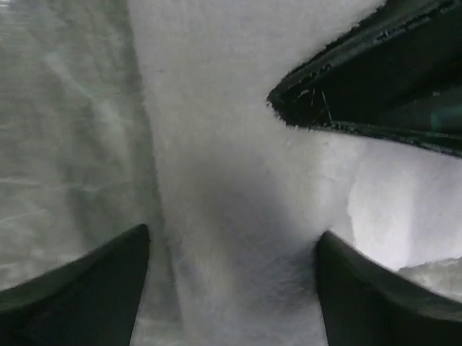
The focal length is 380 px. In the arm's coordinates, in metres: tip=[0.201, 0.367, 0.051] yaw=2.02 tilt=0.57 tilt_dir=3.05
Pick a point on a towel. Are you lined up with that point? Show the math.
Towel: at (235, 181)
Where the gripper would land: (229, 234)
Gap right in the image: about 0.001 m
Gap up in the image: about 0.026 m
Image right, in the arm's axes = (cos(yaw), sin(yaw)) = (cos(2.02), sin(2.02)) = (-0.434, 0.901)
Image up, in the arm's axes = (-sin(yaw), cos(yaw)) = (-0.901, -0.434)
Move = gap right * image right + gap up * image up = 0.001 * (-0.434, 0.901) + 0.026 * (-0.901, -0.434) = (-0.024, -0.010) m
Goal = tip + move = (0.201, 0.367) + (-0.024, -0.010) = (0.177, 0.357) m
Length of the move = sqrt((-0.024)^2 + (-0.010)^2) = 0.026 m
Lined up (within 0.02 m)? 0.026 >= 0.02, so no
